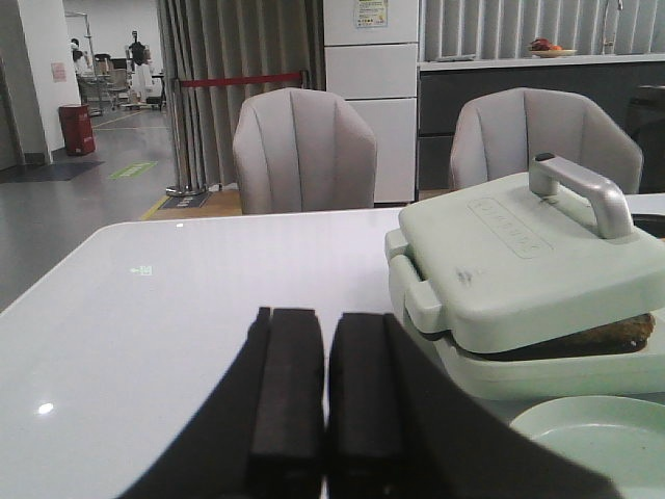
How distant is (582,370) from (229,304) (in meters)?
0.375

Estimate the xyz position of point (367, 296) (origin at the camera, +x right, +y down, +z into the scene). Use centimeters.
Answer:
(4.0, 8.3, 59.6)

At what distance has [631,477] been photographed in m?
0.327

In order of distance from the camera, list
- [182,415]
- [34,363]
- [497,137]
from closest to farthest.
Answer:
[182,415] → [34,363] → [497,137]

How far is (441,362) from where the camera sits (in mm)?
428

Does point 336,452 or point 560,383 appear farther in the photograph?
point 560,383

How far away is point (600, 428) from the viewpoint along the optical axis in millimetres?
365

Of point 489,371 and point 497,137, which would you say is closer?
point 489,371

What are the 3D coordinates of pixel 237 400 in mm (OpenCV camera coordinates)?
(-15, 27, 79)

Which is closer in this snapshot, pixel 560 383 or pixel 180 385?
pixel 560 383

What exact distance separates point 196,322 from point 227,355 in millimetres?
79

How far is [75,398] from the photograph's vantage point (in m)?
0.438

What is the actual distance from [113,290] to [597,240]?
541mm

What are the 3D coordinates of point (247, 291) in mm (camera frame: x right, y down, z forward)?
(-104, 80, 621)

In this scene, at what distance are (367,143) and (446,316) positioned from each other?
4.466 feet

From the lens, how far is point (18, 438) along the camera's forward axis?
393 millimetres

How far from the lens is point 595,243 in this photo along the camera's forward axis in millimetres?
388

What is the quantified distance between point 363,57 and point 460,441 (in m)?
3.305

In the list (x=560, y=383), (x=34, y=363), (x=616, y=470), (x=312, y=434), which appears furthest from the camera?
(x=34, y=363)

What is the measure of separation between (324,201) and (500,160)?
644mm

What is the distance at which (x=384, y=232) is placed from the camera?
0.806 metres

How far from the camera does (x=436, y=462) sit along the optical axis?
6.3 cm

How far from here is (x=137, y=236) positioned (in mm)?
835
